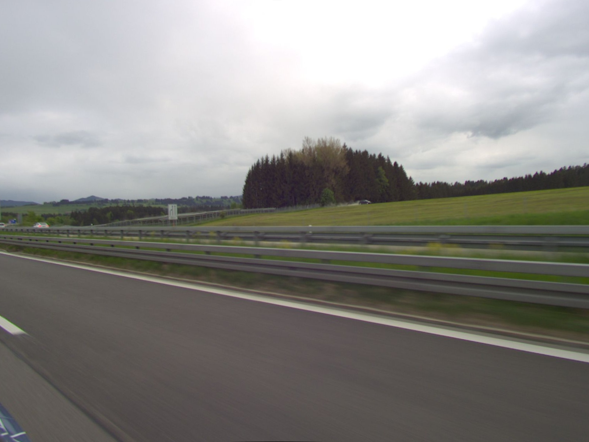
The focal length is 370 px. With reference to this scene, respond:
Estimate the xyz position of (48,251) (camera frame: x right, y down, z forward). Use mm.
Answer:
(-12164, 1436, 17701)

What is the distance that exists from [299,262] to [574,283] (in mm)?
4447

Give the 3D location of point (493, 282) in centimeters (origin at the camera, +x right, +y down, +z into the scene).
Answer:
(288, 86, 546)

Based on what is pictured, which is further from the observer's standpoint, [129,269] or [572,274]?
[129,269]

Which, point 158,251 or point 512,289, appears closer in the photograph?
point 512,289

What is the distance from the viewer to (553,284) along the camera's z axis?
16.4 feet

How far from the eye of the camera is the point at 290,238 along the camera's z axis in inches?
462

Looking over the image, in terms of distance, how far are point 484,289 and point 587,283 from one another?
46.1 inches

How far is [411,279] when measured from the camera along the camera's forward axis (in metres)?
6.25

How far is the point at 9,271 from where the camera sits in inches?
466

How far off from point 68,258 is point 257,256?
428 inches

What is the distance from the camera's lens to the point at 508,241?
7.95 meters

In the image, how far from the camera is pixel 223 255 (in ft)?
35.3

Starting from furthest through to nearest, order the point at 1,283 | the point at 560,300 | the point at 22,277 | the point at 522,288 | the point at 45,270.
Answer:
the point at 45,270 > the point at 22,277 > the point at 1,283 > the point at 522,288 > the point at 560,300

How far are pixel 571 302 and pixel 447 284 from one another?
1.51 metres

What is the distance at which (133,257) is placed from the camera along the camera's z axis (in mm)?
12079

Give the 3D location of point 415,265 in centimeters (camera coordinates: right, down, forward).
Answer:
(224, 79, 689)

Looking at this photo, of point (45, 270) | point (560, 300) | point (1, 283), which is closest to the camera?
point (560, 300)

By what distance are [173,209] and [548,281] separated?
4770cm

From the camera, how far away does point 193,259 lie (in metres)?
10.1

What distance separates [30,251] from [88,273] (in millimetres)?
10806

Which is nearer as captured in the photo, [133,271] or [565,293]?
[565,293]

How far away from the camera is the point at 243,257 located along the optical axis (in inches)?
344
